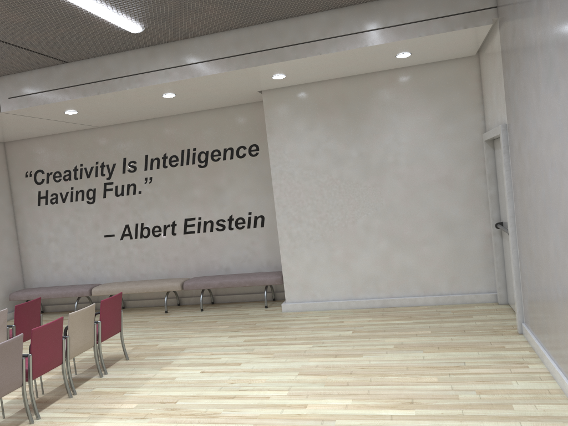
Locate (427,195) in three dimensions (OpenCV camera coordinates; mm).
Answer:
(2100, -263, 7204)

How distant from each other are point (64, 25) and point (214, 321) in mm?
4618

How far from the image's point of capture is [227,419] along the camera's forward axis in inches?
171

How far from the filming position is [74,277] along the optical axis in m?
9.80

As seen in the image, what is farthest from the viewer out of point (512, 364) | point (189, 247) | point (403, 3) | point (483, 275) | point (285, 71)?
point (189, 247)

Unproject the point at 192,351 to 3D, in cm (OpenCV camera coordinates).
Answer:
(-118, 179, 637)

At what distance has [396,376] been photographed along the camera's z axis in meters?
4.86

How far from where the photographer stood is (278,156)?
7.71m

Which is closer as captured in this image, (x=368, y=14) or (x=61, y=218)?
(x=368, y=14)

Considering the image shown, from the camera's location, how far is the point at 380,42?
5720 mm

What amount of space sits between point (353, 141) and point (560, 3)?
13.6ft

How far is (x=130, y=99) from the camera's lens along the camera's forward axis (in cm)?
719

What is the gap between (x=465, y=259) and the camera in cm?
714

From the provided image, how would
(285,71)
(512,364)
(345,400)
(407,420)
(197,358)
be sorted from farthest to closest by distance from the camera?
(285,71) > (197,358) > (512,364) > (345,400) > (407,420)

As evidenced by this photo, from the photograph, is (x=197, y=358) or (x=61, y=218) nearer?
(x=197, y=358)

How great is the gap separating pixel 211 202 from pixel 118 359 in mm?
3415

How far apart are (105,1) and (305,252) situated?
4.46 metres

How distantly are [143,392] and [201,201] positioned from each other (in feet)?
14.3

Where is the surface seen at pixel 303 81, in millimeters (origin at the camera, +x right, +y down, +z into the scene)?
(293, -1960, 7323)

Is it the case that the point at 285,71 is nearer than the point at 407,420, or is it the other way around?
the point at 407,420

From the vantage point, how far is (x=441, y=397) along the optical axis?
14.1ft

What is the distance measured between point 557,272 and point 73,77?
6.26m

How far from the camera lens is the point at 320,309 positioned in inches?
302
